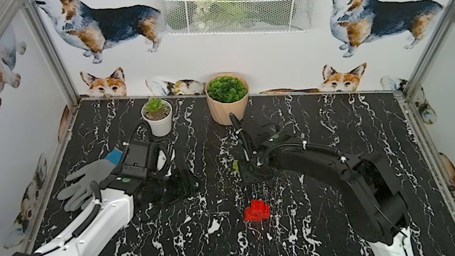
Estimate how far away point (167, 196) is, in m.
0.766
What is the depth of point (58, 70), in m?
1.142
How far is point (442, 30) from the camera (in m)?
1.062
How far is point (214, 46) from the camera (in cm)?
114.9
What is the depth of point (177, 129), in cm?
114.8
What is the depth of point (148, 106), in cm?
108.8
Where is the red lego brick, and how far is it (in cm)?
(258, 211), 91.2 cm
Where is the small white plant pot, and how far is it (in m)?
(158, 112), 1.093 m
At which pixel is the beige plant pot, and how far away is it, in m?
(227, 93), 1.092 m
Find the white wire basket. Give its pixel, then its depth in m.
(192, 3), 0.860 m
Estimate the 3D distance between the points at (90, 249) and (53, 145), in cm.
77.0
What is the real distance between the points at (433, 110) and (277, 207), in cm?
63.9
